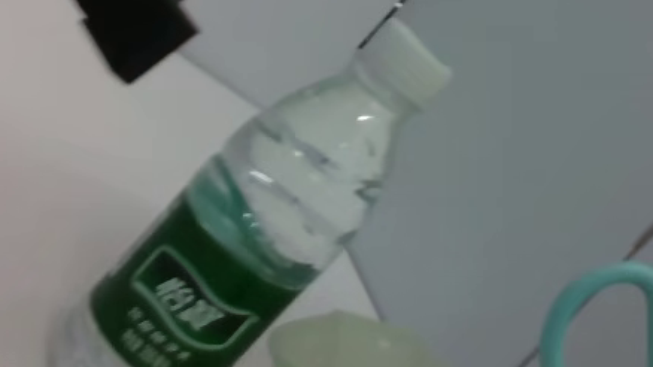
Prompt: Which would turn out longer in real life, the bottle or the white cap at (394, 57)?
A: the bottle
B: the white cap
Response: A

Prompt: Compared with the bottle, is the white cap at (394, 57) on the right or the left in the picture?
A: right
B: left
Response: A

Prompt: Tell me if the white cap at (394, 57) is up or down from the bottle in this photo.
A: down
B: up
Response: B

